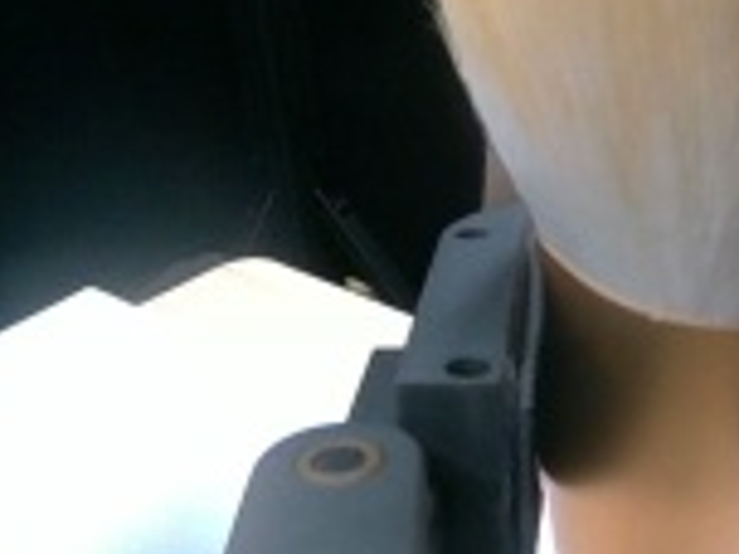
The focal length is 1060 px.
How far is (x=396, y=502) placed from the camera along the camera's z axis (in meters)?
0.068

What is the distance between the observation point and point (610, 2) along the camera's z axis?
6.5 cm

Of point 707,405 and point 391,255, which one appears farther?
point 391,255

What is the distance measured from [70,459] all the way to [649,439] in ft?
1.424

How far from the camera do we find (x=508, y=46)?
0.073 m

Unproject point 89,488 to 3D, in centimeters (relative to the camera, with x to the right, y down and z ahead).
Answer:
(-11.1, 8.7, 47.1)

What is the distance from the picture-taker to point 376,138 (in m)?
1.508

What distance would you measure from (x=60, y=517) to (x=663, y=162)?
1.391 feet

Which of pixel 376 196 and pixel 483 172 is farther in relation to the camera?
pixel 376 196

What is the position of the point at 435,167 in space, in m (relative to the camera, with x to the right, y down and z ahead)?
(0.094, -0.150, 1.456)

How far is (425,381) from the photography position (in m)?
0.076

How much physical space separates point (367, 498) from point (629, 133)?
30 millimetres

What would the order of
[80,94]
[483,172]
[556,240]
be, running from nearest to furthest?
[556,240] → [483,172] → [80,94]

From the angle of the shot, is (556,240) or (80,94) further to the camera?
(80,94)

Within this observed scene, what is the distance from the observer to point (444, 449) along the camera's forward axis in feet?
0.251

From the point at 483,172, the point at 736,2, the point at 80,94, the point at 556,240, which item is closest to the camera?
the point at 736,2

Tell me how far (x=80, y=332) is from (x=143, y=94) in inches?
41.40

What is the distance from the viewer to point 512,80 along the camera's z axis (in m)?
0.075

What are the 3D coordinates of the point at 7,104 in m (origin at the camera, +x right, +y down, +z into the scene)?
(-0.448, -0.222, 1.443)

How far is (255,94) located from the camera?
5.150 feet

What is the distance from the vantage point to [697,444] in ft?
0.288

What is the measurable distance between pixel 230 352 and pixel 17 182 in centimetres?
102.0

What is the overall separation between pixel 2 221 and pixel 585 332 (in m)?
1.476
